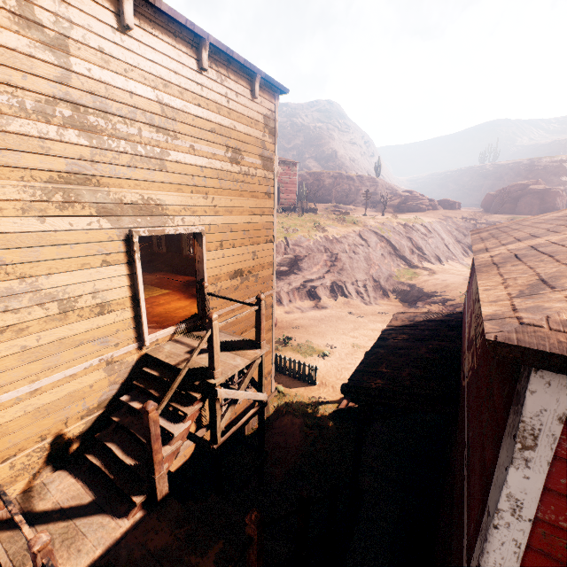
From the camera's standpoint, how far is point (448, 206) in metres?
49.8

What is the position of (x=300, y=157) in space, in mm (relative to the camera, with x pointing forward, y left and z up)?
(67688, -4125, 30142)

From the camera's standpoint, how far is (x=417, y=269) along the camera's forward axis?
28.1m

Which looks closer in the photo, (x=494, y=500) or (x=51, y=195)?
(x=494, y=500)

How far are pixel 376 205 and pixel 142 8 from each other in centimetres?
5503

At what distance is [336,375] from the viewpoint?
13.7m

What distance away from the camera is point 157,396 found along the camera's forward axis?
16.6 ft

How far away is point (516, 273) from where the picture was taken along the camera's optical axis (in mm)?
2344

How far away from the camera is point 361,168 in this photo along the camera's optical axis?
68.7 m

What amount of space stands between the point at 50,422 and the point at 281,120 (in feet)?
278

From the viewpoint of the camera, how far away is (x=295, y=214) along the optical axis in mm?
34531

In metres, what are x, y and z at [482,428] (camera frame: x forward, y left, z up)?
(2.65, -1.86, -1.35)

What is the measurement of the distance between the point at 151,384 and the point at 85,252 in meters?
2.63

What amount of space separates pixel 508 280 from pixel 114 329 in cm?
585

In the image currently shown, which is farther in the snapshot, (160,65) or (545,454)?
(160,65)

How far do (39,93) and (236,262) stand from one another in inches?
194

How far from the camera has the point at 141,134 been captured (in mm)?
5148

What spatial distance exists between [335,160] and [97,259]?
68334 mm

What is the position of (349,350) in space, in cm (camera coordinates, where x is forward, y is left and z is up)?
(1616, -376, -381)

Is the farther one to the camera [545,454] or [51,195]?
[51,195]

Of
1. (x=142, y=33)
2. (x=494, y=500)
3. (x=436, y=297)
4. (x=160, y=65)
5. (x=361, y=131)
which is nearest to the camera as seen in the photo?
(x=494, y=500)

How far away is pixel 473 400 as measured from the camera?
350 centimetres

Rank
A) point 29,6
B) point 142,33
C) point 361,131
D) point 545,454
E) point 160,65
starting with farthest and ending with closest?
point 361,131 > point 160,65 > point 142,33 > point 29,6 > point 545,454
